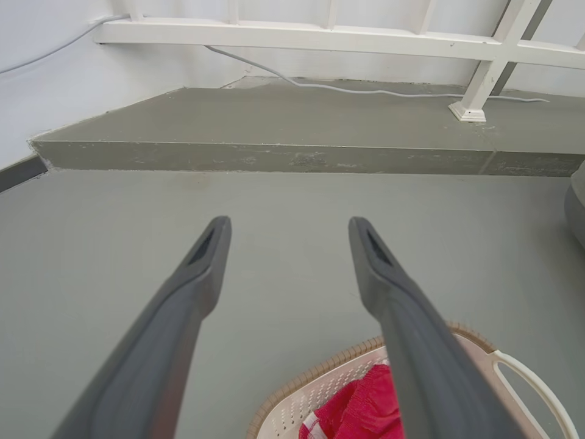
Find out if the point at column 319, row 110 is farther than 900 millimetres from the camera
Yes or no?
No.
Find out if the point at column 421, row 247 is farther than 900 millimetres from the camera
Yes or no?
No.
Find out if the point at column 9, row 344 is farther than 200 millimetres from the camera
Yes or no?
Yes.
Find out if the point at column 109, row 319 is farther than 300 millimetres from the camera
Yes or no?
Yes.
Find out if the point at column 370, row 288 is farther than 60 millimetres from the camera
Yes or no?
Yes.
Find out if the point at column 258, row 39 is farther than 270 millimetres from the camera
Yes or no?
Yes.
